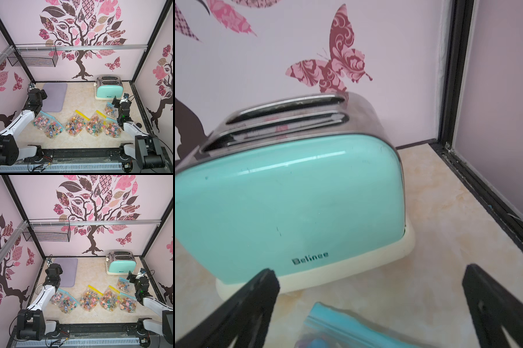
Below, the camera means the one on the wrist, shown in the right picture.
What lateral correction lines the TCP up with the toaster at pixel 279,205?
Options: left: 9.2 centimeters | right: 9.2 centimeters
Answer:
left: 9.2 centimeters
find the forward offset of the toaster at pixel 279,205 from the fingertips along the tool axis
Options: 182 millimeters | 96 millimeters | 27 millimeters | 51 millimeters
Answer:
96 millimeters
